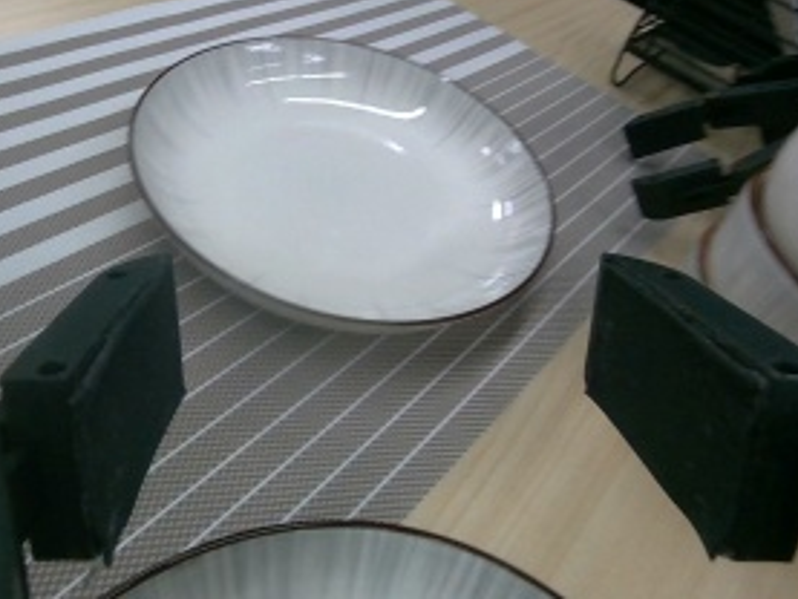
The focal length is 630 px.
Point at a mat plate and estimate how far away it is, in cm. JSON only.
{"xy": [338, 174], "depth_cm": 29.5}
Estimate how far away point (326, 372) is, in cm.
22.6
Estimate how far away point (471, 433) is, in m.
0.221
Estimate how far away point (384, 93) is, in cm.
32.8
